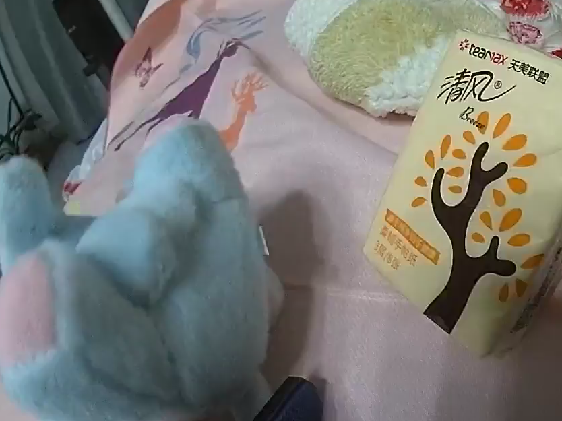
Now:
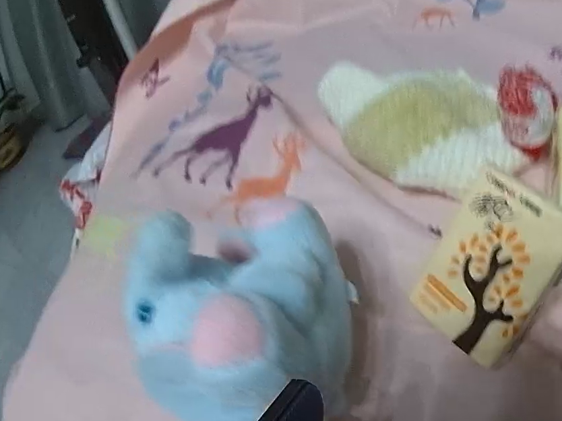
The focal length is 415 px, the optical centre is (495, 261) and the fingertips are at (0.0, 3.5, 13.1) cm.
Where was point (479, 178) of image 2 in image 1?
[451, 53]
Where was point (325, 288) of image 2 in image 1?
[204, 234]
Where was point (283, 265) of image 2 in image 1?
[139, 205]
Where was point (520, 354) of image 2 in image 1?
[535, 332]
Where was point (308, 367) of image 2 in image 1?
[144, 360]
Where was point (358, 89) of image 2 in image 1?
[323, 11]
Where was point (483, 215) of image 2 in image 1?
[458, 102]
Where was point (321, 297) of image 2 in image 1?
[192, 247]
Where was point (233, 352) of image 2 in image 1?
[16, 342]
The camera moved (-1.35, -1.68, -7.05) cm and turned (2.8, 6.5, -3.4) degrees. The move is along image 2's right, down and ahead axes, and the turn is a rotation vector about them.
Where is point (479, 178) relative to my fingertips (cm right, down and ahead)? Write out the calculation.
Same point in image 1: (451, 53)
Lens distortion: too large to triangulate
Depth ≈ 17.1 cm
Right of the camera = (x - centre x) × depth / focal length = (479 - 495) × 17.1 / 415 = -0.7 cm
Down from the camera = (y - centre y) × depth / focal length = (178 - 261) × 17.1 / 415 = -3.4 cm
From the fingertips = (right, down, depth) - fingertips = (-0.7, -3.4, 17.1) - (0.0, 3.5, 13.1) = (-0.7, -6.9, 4.0) cm
Between the fingers? no
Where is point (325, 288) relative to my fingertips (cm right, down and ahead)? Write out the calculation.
Same point in image 1: (204, 234)
Lens distortion: too large to triangulate
Depth ≈ 14.3 cm
Right of the camera ≈ -6.2 cm
Down from the camera ≈ 1.0 cm
From the fingertips = (right, down, depth) - fingertips = (-6.2, 1.0, 14.3) - (0.0, 3.5, 13.1) = (-6.2, -2.5, 1.2) cm
Between the fingers? no
